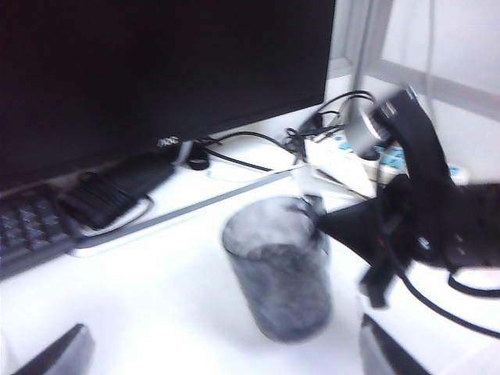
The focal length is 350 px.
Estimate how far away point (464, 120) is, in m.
0.622
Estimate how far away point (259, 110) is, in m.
0.505
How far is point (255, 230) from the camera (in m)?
0.285
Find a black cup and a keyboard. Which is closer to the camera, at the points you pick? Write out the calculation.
Black cup: at (277, 269), depth: about 25.1 cm
Keyboard: at (31, 230), depth: about 40.0 cm
Comparison: 25.1 < 40.0
Closer: black cup
